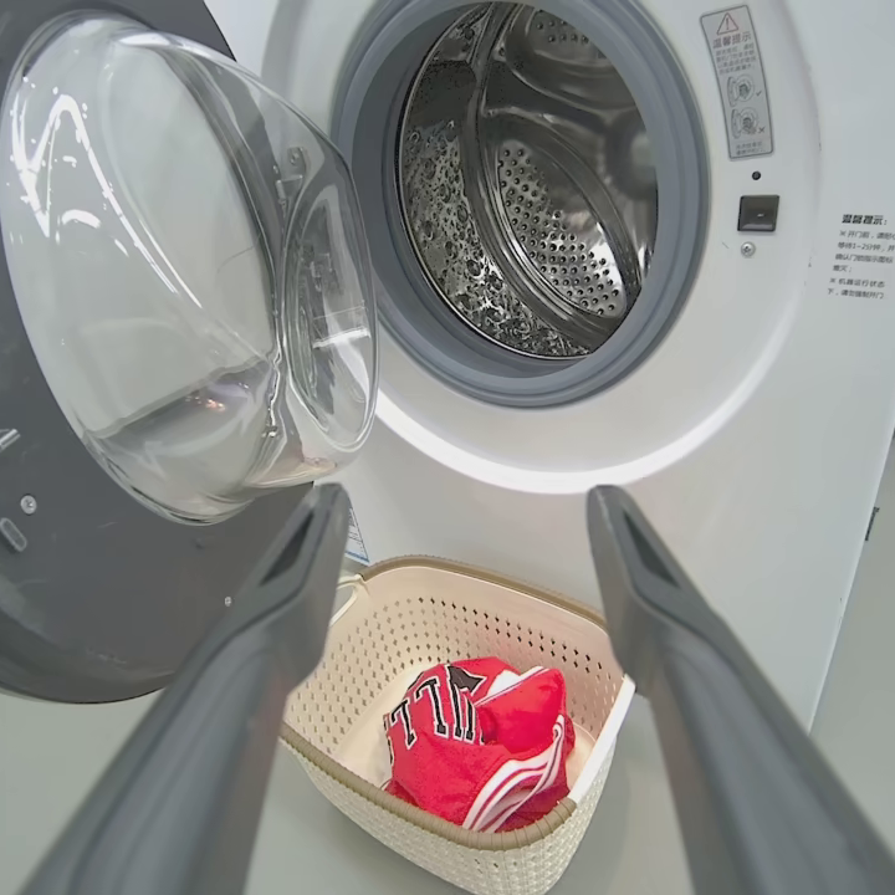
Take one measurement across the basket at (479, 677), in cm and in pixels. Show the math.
Real span: about 25.5 cm
Edge pixels: (394, 849), (526, 585)
Apparent span = sqrt((526 - 394)^2 + (849 - 585)^2) = 295 px
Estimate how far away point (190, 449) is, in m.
0.320
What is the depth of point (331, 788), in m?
0.503
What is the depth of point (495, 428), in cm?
57.6
